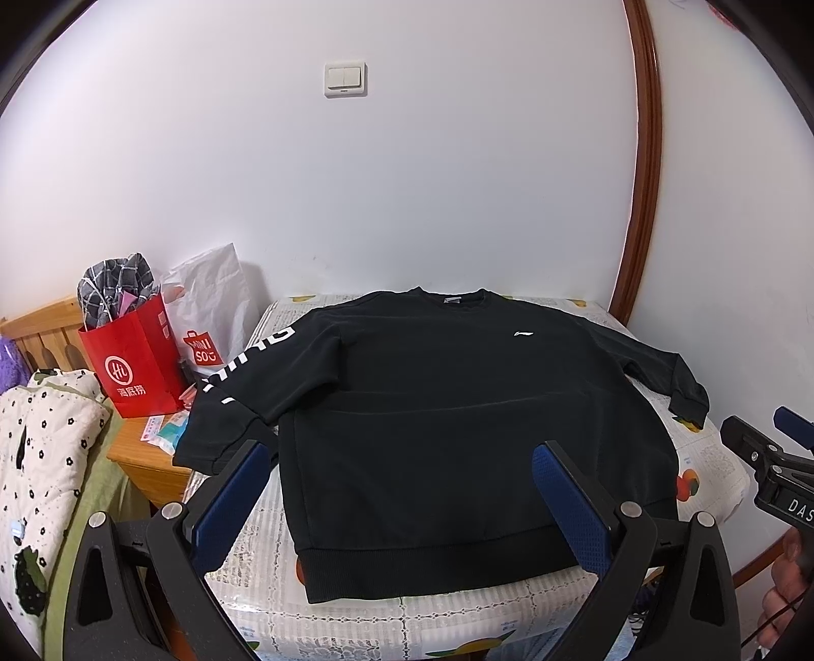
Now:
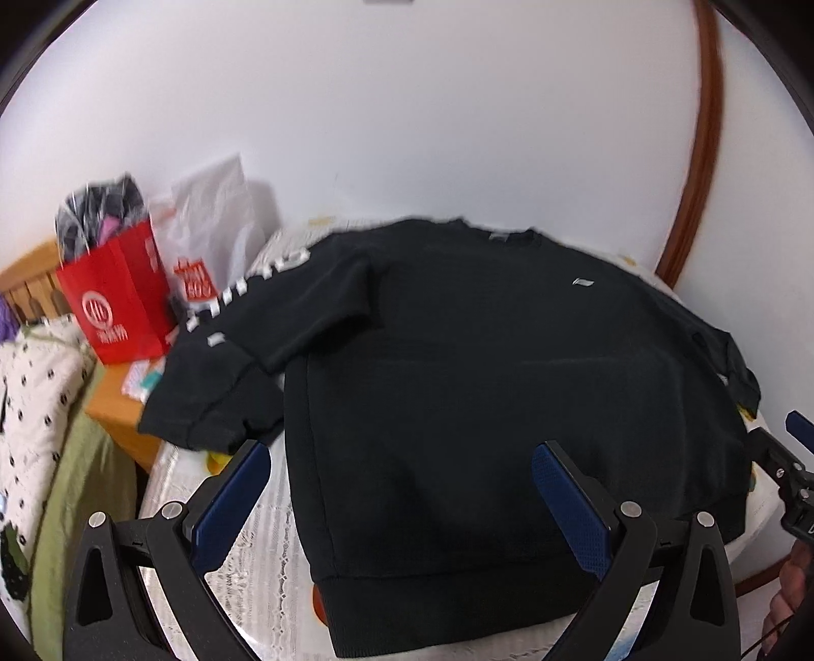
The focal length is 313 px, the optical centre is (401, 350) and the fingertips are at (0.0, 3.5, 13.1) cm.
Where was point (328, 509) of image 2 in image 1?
[307, 508]
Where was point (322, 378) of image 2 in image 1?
[306, 426]
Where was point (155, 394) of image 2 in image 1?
[183, 440]
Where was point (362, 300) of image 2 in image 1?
[333, 369]
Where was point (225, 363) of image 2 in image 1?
[236, 418]
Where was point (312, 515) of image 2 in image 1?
[296, 512]
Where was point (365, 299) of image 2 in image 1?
[335, 367]
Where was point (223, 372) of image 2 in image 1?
[235, 424]
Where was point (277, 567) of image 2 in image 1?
[273, 548]
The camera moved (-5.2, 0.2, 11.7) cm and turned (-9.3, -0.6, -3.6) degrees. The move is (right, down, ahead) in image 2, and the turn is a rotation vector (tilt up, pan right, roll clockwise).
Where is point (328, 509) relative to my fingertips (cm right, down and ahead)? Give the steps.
Same point in image 1: (307, 508)
Lens distortion: too large to triangulate
Estimated depth ≈ 18.3 cm
Right of the camera ≈ -4.8 cm
Down from the camera ≈ 10.5 cm
Offset = (right, down, depth) - fingertips = (-4.8, 10.5, 18.3) - (0.0, 3.5, 13.1) = (-4.8, 7.0, 5.2) cm
Would the fingertips close on that exact spot? no
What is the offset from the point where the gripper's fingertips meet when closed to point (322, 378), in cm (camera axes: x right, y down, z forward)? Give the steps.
Same point in image 1: (306, 426)
Lens distortion: too large to triangulate
Estimated depth ≈ 26.6 cm
Right of the camera ≈ -6.9 cm
Down from the camera ≈ 2.5 cm
Offset = (right, down, depth) - fingertips = (-6.9, 2.5, 26.6) - (0.0, 3.5, 13.1) = (-6.9, -1.0, 13.5) cm
Would the fingertips close on that exact spot? no
